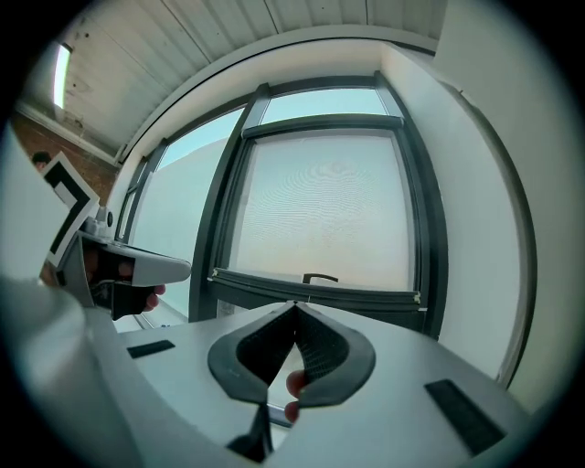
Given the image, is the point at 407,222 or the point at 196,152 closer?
the point at 407,222

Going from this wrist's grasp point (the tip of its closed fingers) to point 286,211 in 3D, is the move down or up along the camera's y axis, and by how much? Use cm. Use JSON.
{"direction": "up", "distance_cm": 15.5}

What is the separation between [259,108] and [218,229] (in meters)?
0.90

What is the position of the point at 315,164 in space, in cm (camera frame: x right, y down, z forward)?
(9.9, -33.4, 61.2)

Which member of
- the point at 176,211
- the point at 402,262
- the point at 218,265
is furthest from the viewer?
the point at 176,211

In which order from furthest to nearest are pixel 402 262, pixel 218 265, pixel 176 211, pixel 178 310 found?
1. pixel 176 211
2. pixel 178 310
3. pixel 218 265
4. pixel 402 262

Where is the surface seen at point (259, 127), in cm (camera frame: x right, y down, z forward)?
(-19.6, -59.0, 63.1)

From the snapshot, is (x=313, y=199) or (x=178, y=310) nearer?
(x=313, y=199)

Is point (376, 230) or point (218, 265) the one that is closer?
point (376, 230)

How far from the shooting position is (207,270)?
0.54 m

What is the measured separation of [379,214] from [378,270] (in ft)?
0.71

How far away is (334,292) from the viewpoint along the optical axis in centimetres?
41.3

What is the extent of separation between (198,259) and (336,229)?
0.60m

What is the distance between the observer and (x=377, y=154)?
0.54m

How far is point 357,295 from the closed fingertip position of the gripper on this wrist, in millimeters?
375

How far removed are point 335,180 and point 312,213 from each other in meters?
0.19

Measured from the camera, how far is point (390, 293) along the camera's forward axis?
0.36 metres

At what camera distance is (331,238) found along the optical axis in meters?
0.52

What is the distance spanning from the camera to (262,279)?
490mm

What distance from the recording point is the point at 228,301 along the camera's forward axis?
19.91 inches

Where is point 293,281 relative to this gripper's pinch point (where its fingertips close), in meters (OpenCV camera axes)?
(0.002, 0.126, 0.413)

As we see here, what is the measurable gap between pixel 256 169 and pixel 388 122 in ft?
2.29

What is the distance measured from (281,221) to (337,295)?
366 mm

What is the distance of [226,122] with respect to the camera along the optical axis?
0.91 metres

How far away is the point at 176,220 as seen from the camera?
0.78m

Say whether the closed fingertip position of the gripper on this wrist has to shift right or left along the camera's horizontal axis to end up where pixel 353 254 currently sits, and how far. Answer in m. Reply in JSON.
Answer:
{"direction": "right", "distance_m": 0.223}

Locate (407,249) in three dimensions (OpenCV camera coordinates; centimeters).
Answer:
(42.4, 5.3, 43.7)
